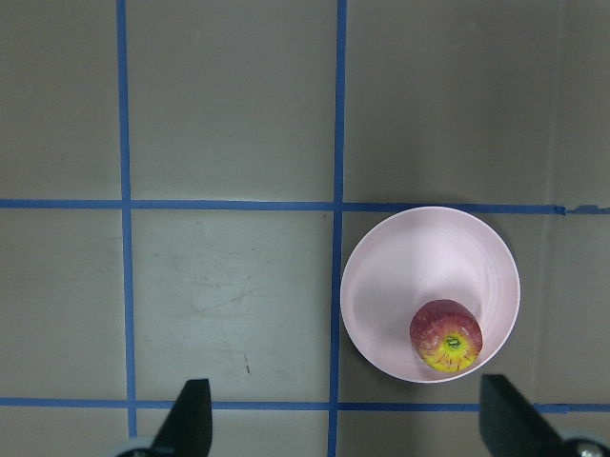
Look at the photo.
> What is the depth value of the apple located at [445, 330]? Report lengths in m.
Approx. 0.446 m.
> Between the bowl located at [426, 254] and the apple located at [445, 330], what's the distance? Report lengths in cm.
Approx. 9.5 cm.
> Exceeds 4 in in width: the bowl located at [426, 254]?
Yes.
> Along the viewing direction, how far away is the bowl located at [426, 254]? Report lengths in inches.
Approx. 19.9 in.
